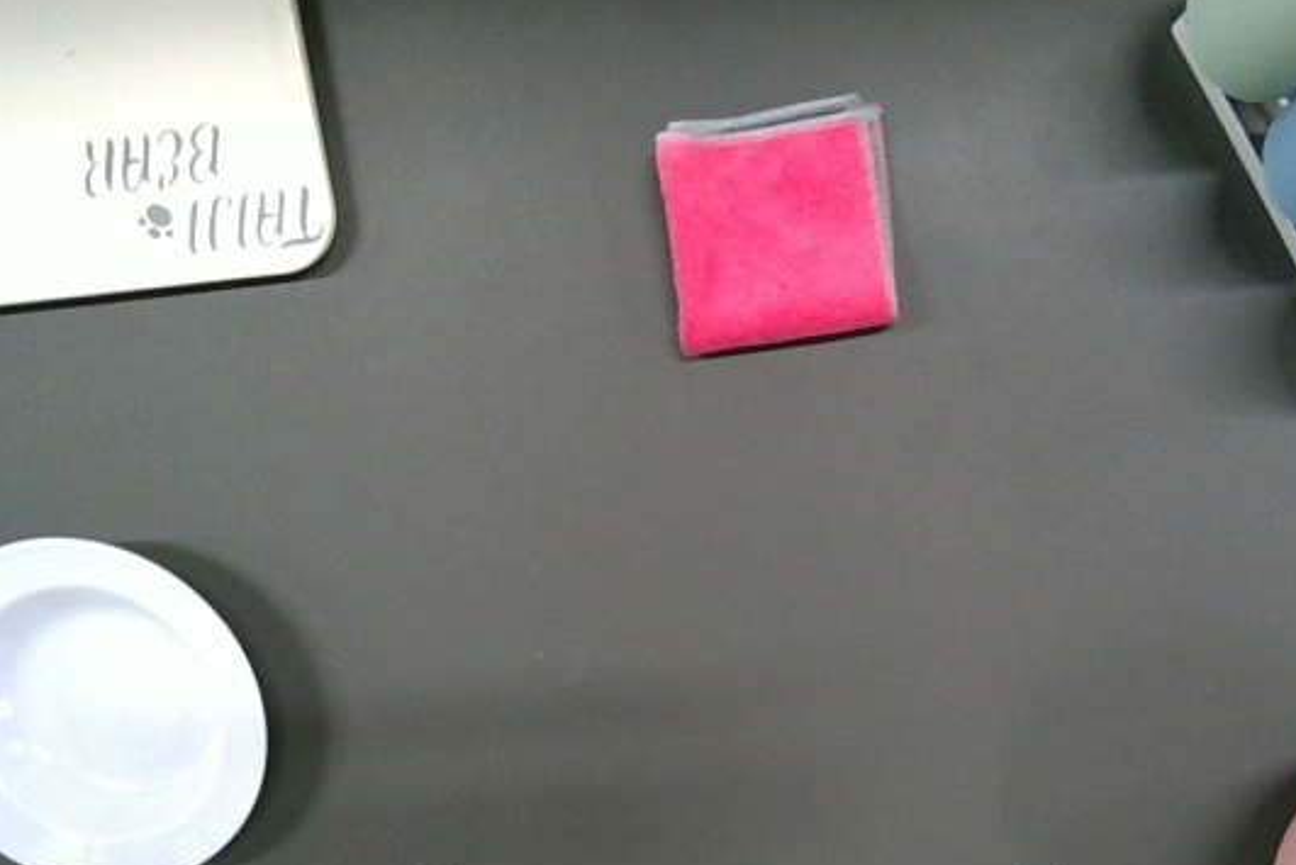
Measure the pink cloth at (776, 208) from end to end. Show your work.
Real size ≈ 12.2 cm
Edge pixels: (764, 112), (794, 339)
Size in pixels = √((794 - 764)² + (339 - 112)²) = 229 px
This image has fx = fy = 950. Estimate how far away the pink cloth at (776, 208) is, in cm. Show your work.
Distance from the camera = focal length × real size / size in pixels = 950 × 12.2 / 229 = 50.6 cm
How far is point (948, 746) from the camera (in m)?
0.579
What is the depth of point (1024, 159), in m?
0.511
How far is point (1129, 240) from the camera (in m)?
0.517
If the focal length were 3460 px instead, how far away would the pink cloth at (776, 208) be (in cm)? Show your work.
Distance from the camera = focal length × real size / size in pixels = 3460 × 12.2 / 229 = 184.3 cm
